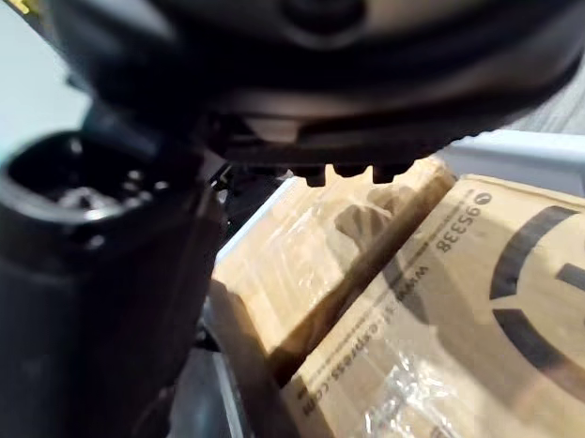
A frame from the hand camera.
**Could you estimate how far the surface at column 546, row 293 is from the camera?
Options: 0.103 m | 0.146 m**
0.103 m

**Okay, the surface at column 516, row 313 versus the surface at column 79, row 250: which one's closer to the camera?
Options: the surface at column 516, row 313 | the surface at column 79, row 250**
the surface at column 79, row 250

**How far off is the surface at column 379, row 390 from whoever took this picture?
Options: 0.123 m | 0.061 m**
0.123 m

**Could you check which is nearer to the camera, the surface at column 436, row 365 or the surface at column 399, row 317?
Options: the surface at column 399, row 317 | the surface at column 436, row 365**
the surface at column 436, row 365

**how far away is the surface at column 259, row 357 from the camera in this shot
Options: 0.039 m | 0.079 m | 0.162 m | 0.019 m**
0.162 m

